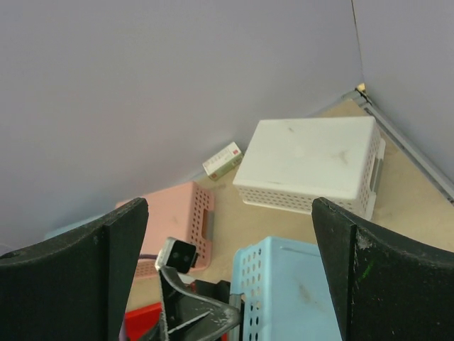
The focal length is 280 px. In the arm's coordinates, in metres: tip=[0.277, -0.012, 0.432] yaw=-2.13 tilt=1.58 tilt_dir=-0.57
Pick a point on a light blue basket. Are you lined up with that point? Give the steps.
Light blue basket: pixel (279, 277)
Where the gripper would land if lowered vertically: (356, 331)
Offset right in the image ≈ -0.034 m
Offset up in the image ≈ 0.018 m
Image right, in the arm's axes = (cos(yaw), sin(yaw)) = (cos(-2.13), sin(-2.13)) = (-0.531, -0.848)
Image up, in the arm's axes = (-sin(yaw), cos(yaw)) = (0.848, -0.531)
Move = offset right · image right + offset up · image up = -0.034 · (-0.531, -0.848) + 0.018 · (0.848, -0.531) = (0.033, 0.019) m
Target = tip + move = (0.277, -0.012) + (0.033, 0.019) = (0.310, 0.007) m
Distance to move = √(0.033² + 0.019²) = 0.038 m
Lined up (within 0.02 m)? 0.038 ≥ 0.02, so no
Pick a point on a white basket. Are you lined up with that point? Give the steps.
White basket: pixel (299, 161)
Where the gripper would land if lowered vertically: (356, 331)
Offset right in the image ≈ -0.018 m
Offset up in the image ≈ 0.300 m
Image right, in the arm's axes = (cos(yaw), sin(yaw)) = (cos(-2.13), sin(-2.13)) = (-0.531, -0.848)
Image up, in the arm's axes = (-sin(yaw), cos(yaw)) = (0.848, -0.531)
Move = offset right · image right + offset up · image up = -0.018 · (-0.531, -0.848) + 0.300 · (0.848, -0.531) = (0.264, -0.144) m
Target = tip + move = (0.277, -0.012) + (0.264, -0.144) = (0.541, -0.156) m
Distance to move = √(0.264² + (-0.144)²) = 0.301 m
Lined up (within 0.02 m)? 0.301 ≥ 0.02, so no
